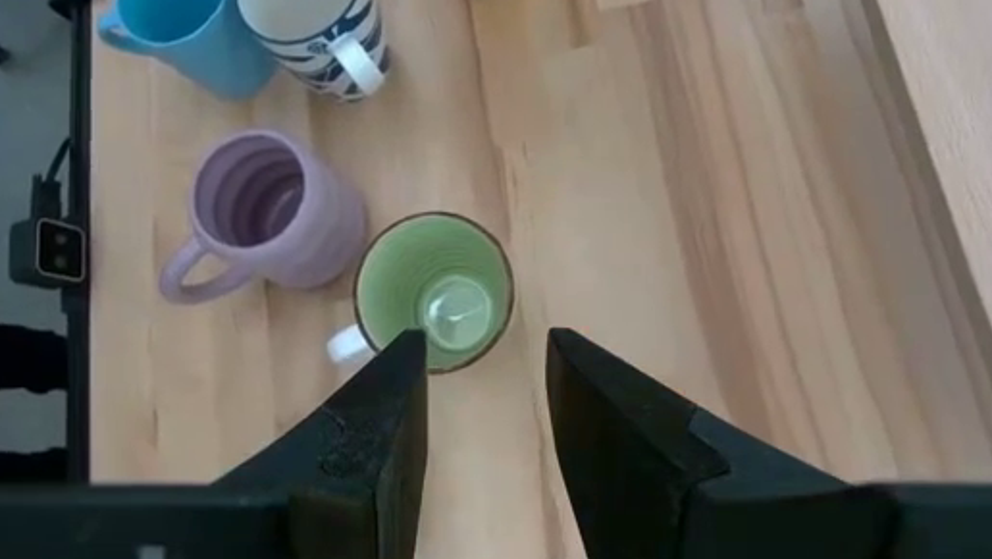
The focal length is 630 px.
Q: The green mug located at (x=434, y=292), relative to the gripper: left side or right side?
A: left
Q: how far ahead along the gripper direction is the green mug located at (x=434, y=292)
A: about 0.30 m
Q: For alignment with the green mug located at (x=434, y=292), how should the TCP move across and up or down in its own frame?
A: 0.01 m left; 0.13 m down
